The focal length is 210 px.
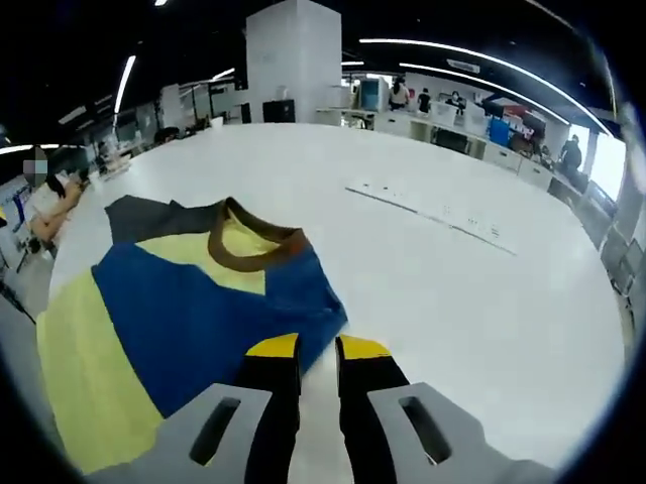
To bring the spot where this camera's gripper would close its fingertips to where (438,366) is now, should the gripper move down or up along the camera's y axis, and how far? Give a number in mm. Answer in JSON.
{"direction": "down", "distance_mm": 37}

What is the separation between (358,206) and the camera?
0.986 feet

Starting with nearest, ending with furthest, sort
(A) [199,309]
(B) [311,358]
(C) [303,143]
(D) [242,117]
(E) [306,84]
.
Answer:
(B) [311,358]
(A) [199,309]
(C) [303,143]
(E) [306,84]
(D) [242,117]

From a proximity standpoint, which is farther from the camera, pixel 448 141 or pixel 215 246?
pixel 448 141

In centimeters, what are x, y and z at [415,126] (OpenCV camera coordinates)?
(102.3, -123.7, 187.2)

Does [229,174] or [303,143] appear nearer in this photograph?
[229,174]

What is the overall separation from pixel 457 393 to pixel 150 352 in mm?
242

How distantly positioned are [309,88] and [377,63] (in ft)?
14.26

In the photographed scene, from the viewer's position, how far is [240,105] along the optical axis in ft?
9.55

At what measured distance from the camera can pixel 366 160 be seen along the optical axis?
0.47m

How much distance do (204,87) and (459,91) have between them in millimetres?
7061

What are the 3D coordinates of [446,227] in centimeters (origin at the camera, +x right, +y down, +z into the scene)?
(17.6, -2.1, 25.8)

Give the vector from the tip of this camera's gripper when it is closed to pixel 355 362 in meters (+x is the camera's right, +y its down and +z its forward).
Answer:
(0.004, -0.004, -0.048)

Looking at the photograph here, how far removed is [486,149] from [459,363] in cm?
212.4

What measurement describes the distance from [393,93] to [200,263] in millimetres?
4891

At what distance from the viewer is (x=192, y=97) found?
413.3cm

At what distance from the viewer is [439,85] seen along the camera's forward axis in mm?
4028

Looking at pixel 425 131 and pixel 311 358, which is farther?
pixel 425 131

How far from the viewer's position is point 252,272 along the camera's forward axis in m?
0.19

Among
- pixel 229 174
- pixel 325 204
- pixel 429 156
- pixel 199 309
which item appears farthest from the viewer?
pixel 429 156

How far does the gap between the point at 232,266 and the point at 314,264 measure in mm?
83

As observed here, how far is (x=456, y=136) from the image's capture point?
2199 millimetres

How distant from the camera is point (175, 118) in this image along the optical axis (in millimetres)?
4093

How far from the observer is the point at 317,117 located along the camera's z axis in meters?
2.60

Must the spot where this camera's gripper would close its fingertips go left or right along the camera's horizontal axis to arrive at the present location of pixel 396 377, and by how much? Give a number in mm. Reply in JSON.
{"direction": "right", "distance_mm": 18}

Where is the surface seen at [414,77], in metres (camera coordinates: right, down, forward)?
(2.754, -4.802, 4.350)

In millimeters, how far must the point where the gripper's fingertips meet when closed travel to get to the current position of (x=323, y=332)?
21
